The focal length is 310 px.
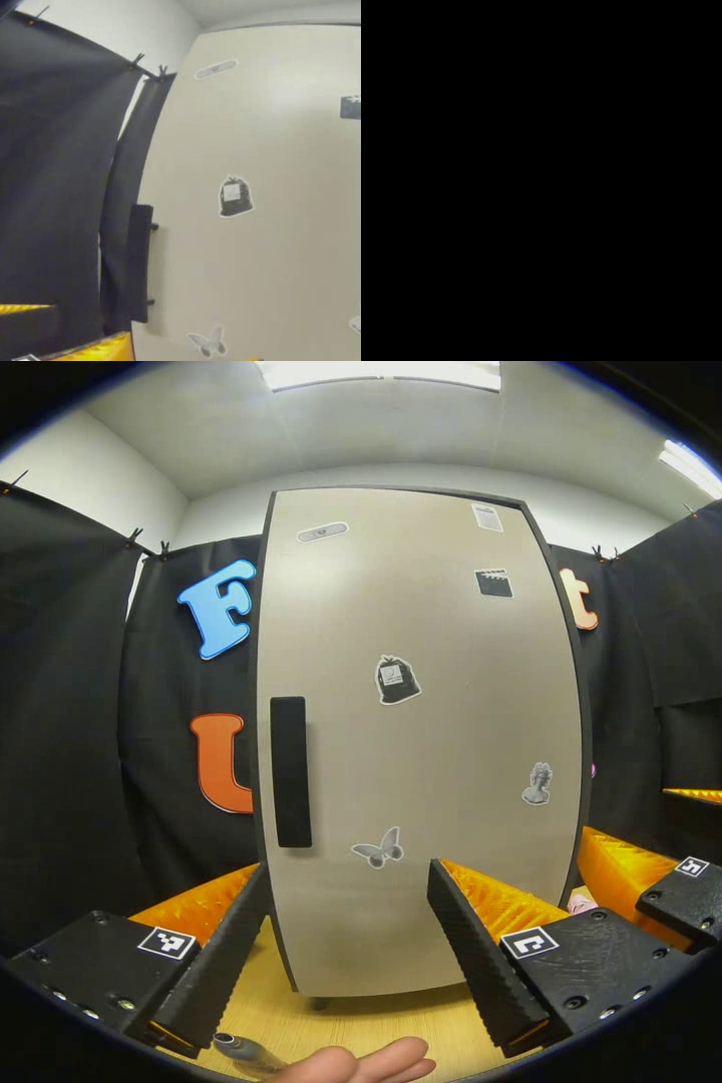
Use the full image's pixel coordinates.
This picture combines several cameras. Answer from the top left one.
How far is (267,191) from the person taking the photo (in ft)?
1.139

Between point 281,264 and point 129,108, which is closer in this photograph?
point 281,264

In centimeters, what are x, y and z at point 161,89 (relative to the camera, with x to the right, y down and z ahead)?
(-12.9, -46.2, 133.1)

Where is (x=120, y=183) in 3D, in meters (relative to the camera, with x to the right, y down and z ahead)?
(-0.256, 0.001, 1.253)

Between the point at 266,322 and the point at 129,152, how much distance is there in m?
1.090

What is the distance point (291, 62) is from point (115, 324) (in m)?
1.168

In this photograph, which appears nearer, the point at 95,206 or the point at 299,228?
the point at 299,228

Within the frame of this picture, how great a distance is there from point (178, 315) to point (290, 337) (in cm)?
14.6

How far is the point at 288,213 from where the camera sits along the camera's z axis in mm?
327

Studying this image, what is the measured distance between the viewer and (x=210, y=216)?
37.5 cm

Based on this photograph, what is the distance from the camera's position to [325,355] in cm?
24.5

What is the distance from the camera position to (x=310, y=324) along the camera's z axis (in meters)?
0.265

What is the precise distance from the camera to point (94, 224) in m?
1.198

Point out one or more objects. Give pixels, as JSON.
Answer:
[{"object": "handle", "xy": [140, 264]}]

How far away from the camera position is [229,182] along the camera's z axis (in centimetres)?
37.3

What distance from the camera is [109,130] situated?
1267mm

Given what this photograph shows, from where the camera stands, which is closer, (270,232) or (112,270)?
(270,232)

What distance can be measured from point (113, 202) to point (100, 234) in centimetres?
15.4
